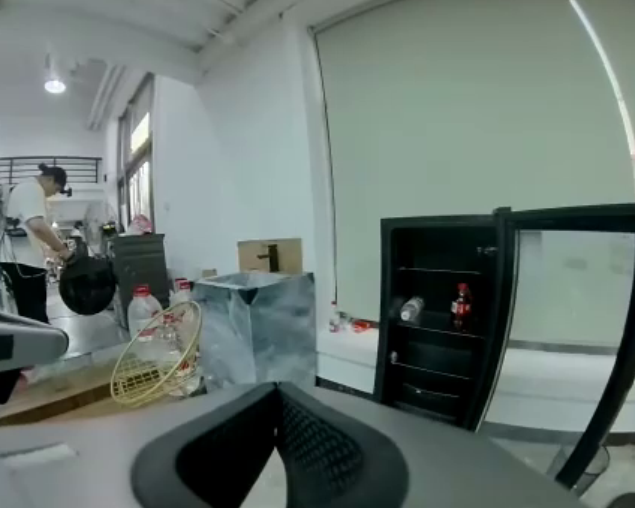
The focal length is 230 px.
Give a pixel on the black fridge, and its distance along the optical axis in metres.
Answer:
(433, 339), 0.922 metres

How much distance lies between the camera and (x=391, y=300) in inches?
30.12

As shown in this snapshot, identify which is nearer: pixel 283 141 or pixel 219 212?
pixel 283 141

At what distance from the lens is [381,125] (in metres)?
1.25

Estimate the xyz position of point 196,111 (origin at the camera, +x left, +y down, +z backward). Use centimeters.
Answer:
(110.3, -141.0, -182.2)

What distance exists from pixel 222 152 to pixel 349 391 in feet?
6.56

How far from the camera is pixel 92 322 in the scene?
1575mm

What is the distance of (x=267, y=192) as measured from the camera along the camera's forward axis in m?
1.46

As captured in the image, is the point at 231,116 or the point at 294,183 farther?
the point at 231,116

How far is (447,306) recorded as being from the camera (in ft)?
2.99

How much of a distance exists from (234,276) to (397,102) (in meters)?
1.42

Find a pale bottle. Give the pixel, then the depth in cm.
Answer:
[411, 309], 83.9 cm

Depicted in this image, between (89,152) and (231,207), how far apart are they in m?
5.72

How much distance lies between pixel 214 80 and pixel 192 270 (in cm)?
185.0

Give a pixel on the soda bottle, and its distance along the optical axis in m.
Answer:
(462, 306), 0.697 m

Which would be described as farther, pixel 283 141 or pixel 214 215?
pixel 214 215

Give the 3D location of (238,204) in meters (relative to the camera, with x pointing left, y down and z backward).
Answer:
(0.581, -0.380, -1.623)

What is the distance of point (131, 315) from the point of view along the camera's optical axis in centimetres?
122.4

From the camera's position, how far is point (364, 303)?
56.43 inches

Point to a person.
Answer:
[36, 219]

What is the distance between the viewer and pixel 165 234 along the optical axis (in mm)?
2363
